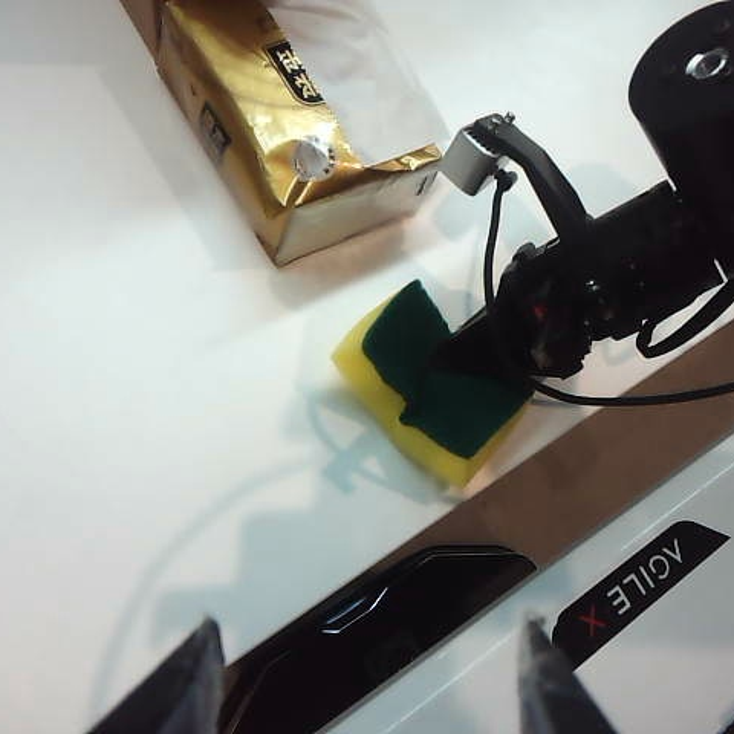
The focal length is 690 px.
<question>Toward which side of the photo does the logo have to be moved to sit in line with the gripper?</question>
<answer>left</answer>
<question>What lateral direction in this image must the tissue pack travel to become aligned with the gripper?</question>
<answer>right</answer>
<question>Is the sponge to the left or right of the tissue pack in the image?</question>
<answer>right</answer>
